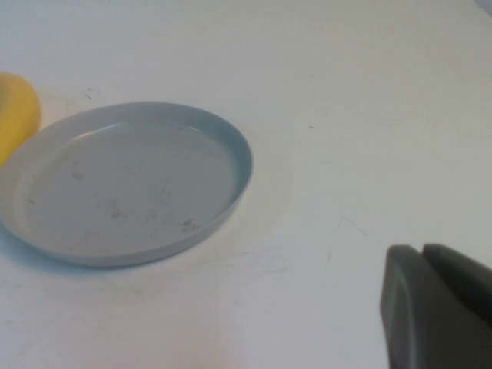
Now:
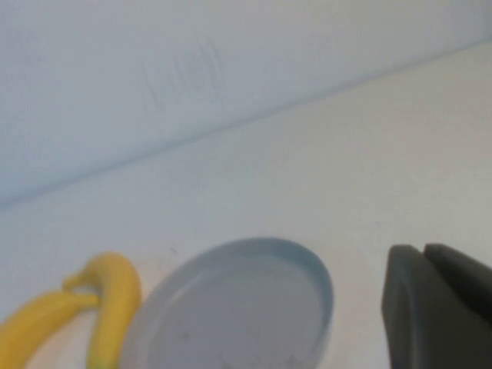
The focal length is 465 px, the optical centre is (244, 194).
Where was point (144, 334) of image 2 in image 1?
[34, 166]
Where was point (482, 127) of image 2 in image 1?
[434, 64]
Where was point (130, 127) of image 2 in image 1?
out of view
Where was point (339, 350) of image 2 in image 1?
[240, 228]
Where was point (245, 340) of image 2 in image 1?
[146, 198]
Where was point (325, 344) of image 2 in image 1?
[228, 219]
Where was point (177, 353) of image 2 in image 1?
[67, 193]
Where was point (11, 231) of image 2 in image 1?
out of view
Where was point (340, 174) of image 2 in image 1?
[287, 68]
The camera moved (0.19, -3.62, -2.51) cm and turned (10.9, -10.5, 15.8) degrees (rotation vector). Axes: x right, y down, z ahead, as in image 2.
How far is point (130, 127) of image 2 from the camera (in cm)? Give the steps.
Match in image 1: out of view, so can't triangulate
Estimated depth: about 71.8 cm
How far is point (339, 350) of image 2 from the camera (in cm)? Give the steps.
Match in image 1: (240, 228)
Lens distortion: small
Corrected for the turn = (240, 228) rotated by (-10.9, 10.5, -15.8) degrees = (349, 307)
Disparity in y = 307 - 350 = -43 px
Pixels from centre = 307 - 194 = 113 px
Depth = (focal length * move down - pixels from centre * move ahead) / disparity = (465 * (-3.62) - 113 * (-2.51)) / (-43) = (-1683.3 - (-283.63)) / (-43) = -1399.67 / (-43) = 32.6 cm
